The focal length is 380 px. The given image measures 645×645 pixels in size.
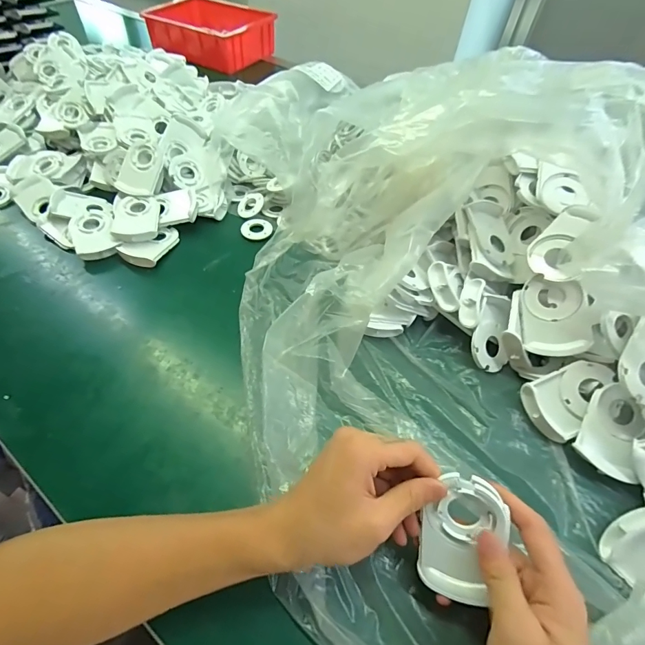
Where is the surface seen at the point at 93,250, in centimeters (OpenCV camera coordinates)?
(-30.6, -9.6, 48.9)

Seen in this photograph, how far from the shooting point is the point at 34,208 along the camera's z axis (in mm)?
535

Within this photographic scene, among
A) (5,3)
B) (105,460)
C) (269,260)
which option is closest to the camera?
(105,460)

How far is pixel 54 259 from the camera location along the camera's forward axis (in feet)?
1.614

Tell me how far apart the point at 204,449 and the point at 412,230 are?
0.964 feet

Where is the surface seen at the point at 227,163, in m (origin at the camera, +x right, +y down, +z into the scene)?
(-0.150, -0.250, 0.580)

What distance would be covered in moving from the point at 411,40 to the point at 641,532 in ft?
5.877

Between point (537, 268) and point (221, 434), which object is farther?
point (537, 268)

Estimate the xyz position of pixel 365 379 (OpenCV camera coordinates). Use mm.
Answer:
(44, 58, 404)

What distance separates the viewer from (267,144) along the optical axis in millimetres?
538

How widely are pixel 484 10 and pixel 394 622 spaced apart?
133.0 centimetres

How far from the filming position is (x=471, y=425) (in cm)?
38.9

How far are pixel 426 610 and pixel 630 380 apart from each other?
253 millimetres

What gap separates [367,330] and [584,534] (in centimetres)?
25.5

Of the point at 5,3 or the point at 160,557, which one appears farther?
the point at 5,3

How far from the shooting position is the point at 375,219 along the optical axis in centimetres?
47.3

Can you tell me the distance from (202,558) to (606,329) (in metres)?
0.382

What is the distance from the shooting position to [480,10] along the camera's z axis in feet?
3.328

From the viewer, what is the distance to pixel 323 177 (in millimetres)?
427

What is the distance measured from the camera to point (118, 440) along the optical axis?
1.163 ft

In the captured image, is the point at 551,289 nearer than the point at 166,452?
No

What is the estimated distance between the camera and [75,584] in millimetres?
240

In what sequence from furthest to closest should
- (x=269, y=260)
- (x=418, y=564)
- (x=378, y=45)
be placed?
(x=378, y=45), (x=269, y=260), (x=418, y=564)
